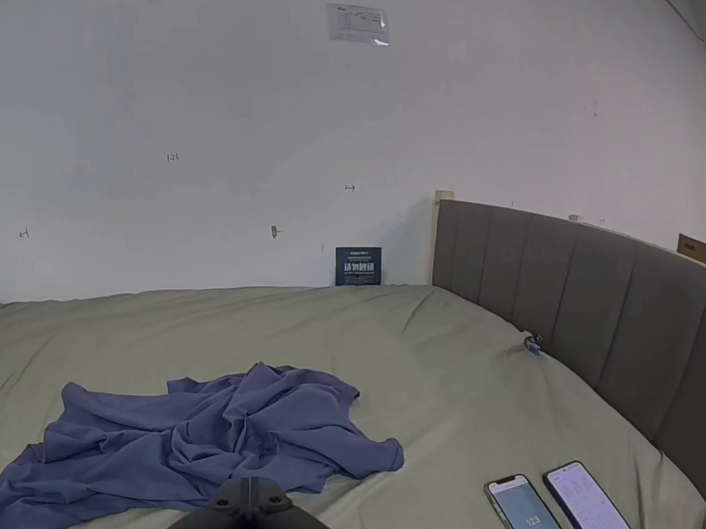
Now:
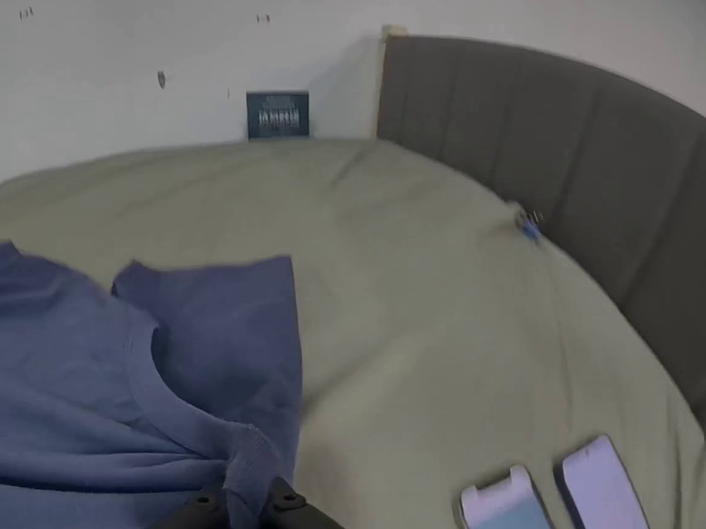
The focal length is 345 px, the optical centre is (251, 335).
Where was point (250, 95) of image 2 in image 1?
[338, 249]
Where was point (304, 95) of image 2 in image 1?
[378, 249]
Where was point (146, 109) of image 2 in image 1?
[259, 253]
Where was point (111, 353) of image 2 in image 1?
[312, 411]
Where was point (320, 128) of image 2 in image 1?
[389, 277]
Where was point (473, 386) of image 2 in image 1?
[490, 436]
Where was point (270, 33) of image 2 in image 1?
[353, 199]
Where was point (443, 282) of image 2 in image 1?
[475, 386]
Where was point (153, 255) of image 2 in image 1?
[302, 367]
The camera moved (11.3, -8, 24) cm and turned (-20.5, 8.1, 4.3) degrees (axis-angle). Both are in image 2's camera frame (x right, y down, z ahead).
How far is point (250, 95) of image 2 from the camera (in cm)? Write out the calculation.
Match in image 1: (338, 249)
Lens distortion: too large to triangulate
Depth by eye ~ 79.8 cm
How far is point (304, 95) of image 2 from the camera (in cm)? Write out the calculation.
Match in image 1: (378, 249)
Lens distortion: too large to triangulate
Depth by eye ~ 81.5 cm
